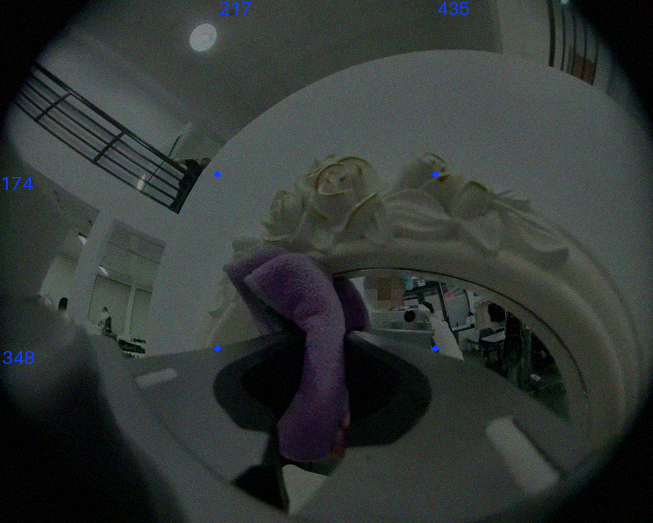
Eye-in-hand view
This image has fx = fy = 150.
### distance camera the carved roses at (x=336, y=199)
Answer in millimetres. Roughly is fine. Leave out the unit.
97

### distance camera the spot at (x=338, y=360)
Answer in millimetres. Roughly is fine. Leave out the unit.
84

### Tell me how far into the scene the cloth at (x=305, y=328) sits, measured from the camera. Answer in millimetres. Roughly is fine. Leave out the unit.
91

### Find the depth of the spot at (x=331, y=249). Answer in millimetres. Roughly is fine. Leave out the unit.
108

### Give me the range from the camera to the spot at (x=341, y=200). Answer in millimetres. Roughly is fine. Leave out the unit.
95

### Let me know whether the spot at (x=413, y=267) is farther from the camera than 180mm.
No.

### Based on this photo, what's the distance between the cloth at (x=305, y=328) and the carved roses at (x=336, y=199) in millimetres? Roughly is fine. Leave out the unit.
85

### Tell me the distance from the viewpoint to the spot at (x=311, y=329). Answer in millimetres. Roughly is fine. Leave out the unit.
90

